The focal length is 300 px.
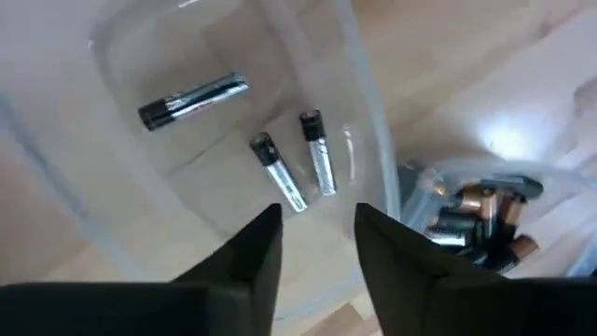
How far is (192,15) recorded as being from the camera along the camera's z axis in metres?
0.12

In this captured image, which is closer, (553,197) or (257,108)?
(257,108)

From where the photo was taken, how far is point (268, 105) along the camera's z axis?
0.15 m

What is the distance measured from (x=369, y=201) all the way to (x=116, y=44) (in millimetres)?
155

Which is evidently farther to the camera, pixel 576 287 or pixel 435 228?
pixel 435 228

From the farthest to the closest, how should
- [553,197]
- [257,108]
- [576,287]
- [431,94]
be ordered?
1. [553,197]
2. [431,94]
3. [257,108]
4. [576,287]

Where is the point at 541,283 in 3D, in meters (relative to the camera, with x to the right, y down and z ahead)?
(0.030, 0.014, 0.036)

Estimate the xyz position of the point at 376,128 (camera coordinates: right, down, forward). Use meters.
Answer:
(0.045, -0.023, 0.170)

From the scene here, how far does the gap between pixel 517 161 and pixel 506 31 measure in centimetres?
9.5

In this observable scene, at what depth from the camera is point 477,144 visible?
7.76 inches

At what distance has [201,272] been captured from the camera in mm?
61

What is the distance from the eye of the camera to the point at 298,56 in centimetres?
14.2

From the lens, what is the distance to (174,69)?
129 mm

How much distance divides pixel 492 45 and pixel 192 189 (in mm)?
183

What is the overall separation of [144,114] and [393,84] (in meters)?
0.12

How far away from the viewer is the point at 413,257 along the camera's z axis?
6.8 centimetres

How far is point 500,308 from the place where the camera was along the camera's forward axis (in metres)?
0.04

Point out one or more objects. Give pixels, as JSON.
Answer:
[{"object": "clear tub", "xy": [122, 56]}]
